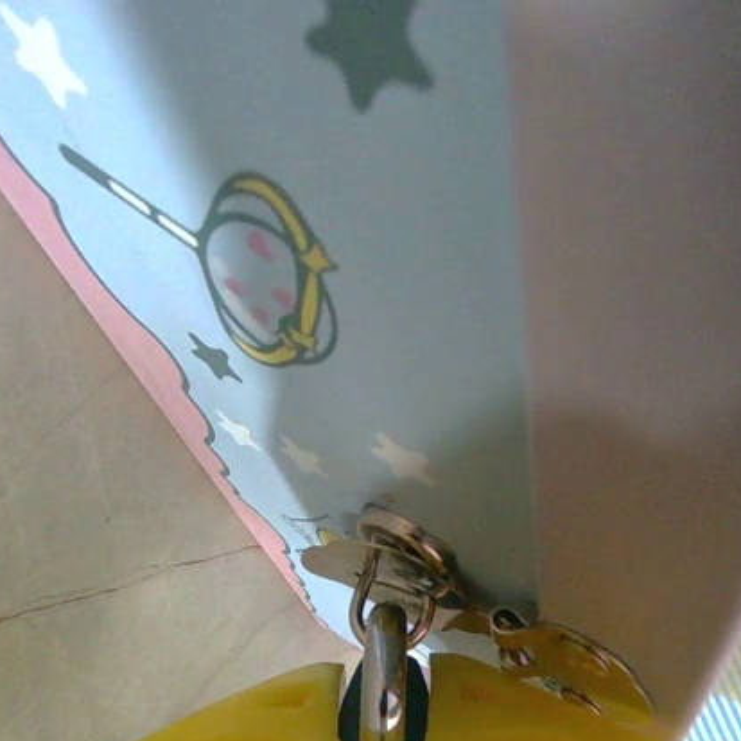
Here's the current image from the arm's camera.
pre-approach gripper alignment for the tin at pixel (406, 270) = Right: 0.1 cm and up: 6.1 cm
